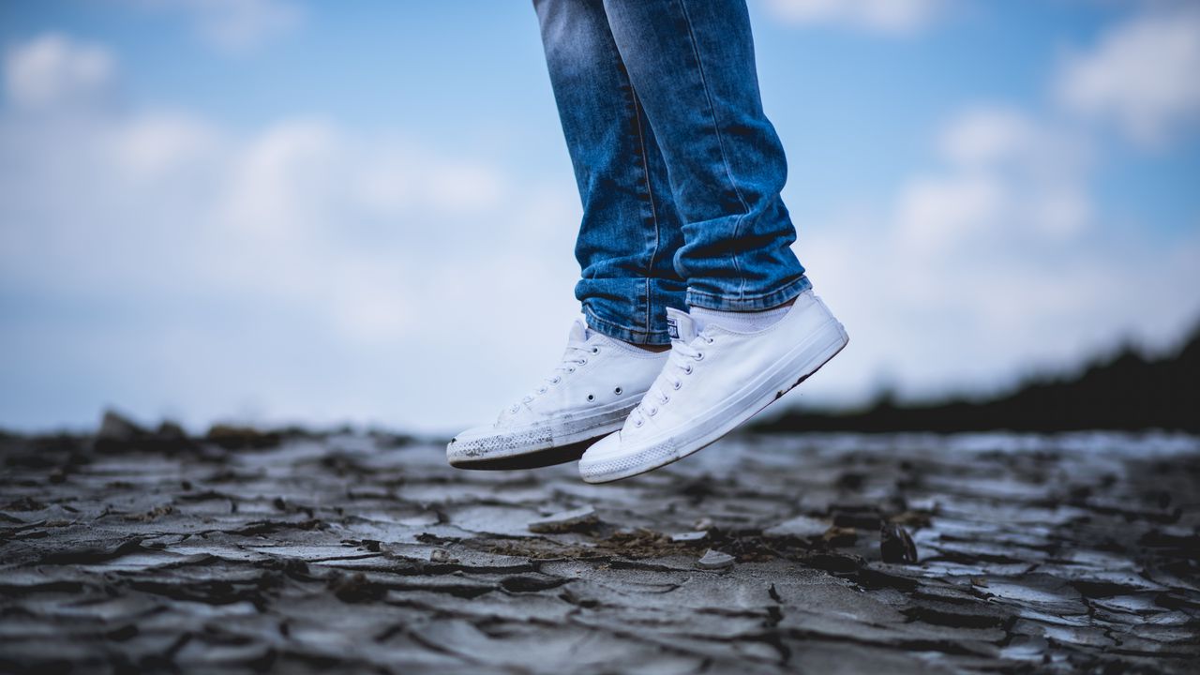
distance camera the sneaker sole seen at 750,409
Approximately 106.0 cm.

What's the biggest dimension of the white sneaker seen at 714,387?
around 27.2 cm

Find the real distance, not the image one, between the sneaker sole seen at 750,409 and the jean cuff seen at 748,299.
That's roughly 10.0 cm.

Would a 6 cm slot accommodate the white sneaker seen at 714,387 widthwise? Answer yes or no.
No

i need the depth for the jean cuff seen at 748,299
I'd say 105.7 cm.

